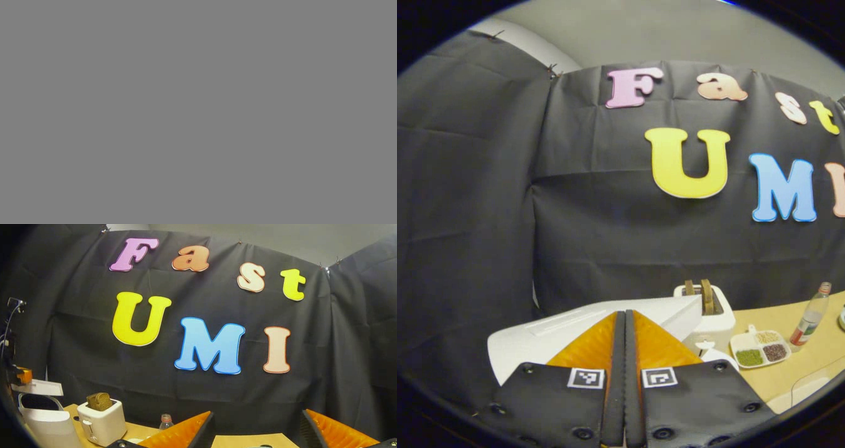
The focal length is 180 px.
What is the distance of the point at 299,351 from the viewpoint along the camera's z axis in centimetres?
87.6

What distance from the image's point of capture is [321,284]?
1017mm

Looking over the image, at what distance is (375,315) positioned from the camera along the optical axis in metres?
0.565

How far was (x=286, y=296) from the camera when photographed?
3.273 ft

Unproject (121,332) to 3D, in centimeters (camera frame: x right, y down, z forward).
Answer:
(-42.7, -2.1, 88.8)

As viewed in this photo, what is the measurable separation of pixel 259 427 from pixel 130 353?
802 millimetres

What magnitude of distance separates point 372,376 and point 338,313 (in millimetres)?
524

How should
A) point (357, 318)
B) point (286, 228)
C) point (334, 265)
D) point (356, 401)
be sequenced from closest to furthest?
point (356, 401), point (357, 318), point (334, 265), point (286, 228)

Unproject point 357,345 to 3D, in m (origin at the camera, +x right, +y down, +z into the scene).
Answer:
(0.831, 0.059, 0.648)

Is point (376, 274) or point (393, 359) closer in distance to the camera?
point (393, 359)

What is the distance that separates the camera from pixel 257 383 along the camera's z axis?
33.26 inches

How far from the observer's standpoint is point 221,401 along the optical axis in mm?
825

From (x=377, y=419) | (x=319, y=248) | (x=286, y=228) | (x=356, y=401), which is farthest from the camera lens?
(x=286, y=228)

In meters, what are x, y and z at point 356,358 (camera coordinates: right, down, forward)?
(0.797, 0.135, 0.624)

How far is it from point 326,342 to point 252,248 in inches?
36.71

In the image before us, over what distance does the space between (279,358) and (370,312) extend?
62.5 cm

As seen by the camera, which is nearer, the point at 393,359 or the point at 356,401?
the point at 393,359

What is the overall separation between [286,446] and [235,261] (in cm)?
120.9

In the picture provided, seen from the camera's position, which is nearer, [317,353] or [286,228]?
[317,353]

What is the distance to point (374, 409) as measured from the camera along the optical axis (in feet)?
1.380

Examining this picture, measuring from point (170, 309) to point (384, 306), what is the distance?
1.169 m

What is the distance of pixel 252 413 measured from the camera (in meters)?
0.802

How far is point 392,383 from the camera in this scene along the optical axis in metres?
0.373
